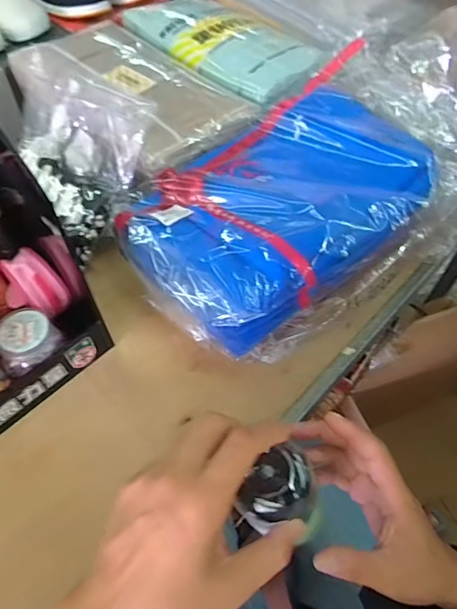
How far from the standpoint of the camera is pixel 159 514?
0.725 ft

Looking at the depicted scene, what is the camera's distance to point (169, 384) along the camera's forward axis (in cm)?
46.9

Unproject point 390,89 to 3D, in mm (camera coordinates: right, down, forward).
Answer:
(195, -259, 519)

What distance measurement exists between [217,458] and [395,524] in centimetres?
14.0

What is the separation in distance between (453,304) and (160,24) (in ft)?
2.087

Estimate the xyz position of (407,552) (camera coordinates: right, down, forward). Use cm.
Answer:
(11.5, 15.9, 27.7)

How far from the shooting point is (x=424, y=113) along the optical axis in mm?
510

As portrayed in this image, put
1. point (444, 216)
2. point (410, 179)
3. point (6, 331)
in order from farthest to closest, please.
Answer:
point (444, 216) → point (410, 179) → point (6, 331)

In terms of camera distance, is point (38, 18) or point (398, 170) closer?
point (398, 170)

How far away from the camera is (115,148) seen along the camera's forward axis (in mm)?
516

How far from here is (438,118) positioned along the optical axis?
50.1cm

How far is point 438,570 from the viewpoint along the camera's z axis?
285 mm

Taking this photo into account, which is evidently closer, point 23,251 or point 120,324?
point 23,251

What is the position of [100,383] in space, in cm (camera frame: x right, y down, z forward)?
(-13.8, 8.5, 46.3)

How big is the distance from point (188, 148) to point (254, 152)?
3.37 inches

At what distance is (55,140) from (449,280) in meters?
0.910

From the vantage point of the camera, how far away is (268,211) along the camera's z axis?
0.435 metres

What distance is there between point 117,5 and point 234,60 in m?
0.275

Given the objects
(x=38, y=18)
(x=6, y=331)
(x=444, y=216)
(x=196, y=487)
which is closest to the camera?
(x=196, y=487)

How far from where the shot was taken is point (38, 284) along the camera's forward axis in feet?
1.432

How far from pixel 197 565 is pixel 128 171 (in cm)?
42.8

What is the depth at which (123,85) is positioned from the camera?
21.83 inches

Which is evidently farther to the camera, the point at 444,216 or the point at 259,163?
the point at 444,216
